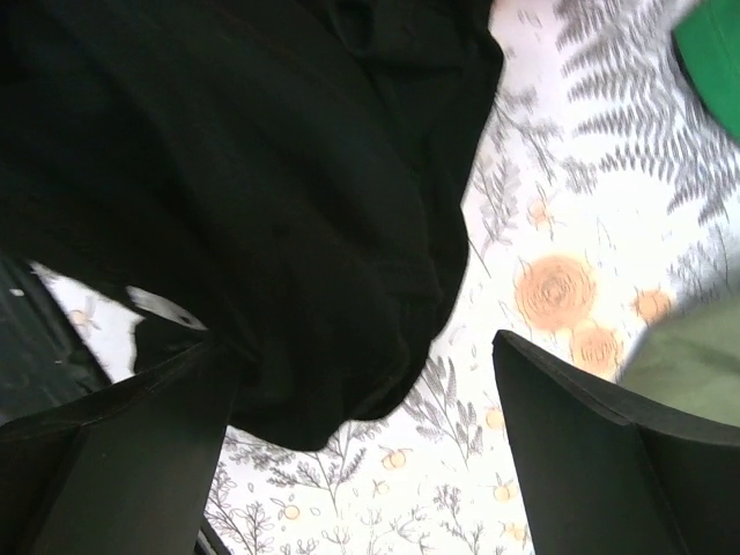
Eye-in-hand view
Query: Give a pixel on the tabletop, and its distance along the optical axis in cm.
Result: (555, 231), 24 centimeters
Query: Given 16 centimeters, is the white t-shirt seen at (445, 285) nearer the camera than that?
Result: I'd need a view that shows the white t-shirt, and this one doesn't.
